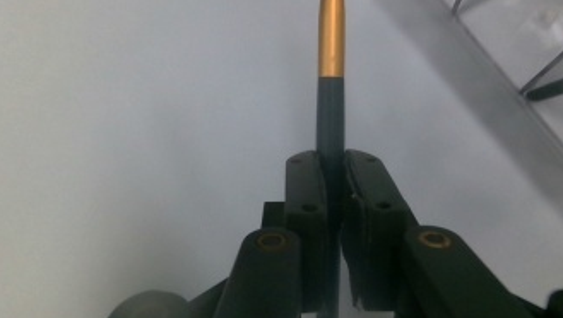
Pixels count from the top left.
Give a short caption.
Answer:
Gripper holding a thin, dark, gold-ended object
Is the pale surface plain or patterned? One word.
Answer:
Plain
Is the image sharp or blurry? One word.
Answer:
Blurry
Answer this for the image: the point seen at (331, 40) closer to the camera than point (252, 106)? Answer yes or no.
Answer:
yes
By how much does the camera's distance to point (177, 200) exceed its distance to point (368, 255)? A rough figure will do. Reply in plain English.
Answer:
Estimated 76 millimetres.
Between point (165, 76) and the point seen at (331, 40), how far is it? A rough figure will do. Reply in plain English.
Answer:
Around 99 millimetres, point to point.
